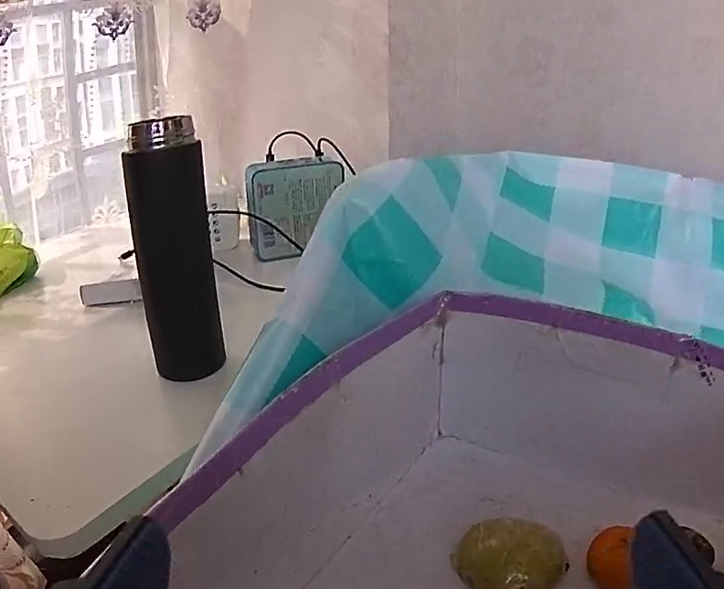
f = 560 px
From the viewpoint of this photo, the spot at pixel (612, 570) is 25.4 centimetres away.
The estimated depth of the spot at pixel (708, 538) from the camera is 28.6 centimetres.
Out of the spot at pixel (17, 459) and the spot at pixel (126, 261), the one further from the camera is the spot at pixel (126, 261).
Comparing how far the spot at pixel (647, 465) and the spot at pixel (262, 115) are from the camera, the farther is the spot at pixel (262, 115).
The spot at pixel (708, 538) and the spot at pixel (612, 570) sit about 9.3 centimetres from each other.
The photo places the spot at pixel (410, 138) at a depth of 91.1 centimetres.
The estimated distance from the spot at pixel (126, 261) to the spot at pixel (262, 115) is 37.9 centimetres.
